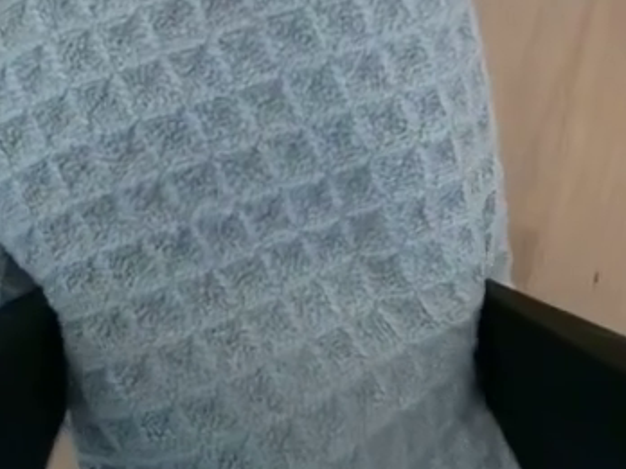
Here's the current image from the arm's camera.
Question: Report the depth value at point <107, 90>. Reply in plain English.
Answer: Point <107, 90> appears at a camera distance of 81 millimetres.

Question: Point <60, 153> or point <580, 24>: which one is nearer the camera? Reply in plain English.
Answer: Comparing how far point <60, 153> and point <580, 24> are from the camera, the nearer is point <60, 153>.

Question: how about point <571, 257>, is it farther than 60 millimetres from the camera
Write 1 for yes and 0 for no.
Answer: 1

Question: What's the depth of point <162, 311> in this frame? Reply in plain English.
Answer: The distance from the camera to point <162, 311> comes out to 86 millimetres.

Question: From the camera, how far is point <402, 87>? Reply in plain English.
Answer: Judging by eye, point <402, 87> is 93 millimetres from the camera.

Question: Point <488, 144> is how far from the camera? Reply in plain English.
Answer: In this image, the depth of point <488, 144> is roughly 105 millimetres.

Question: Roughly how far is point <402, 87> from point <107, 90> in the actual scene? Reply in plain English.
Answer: In the real scene, point <402, 87> and point <107, 90> are separated by 45 millimetres, point to point.

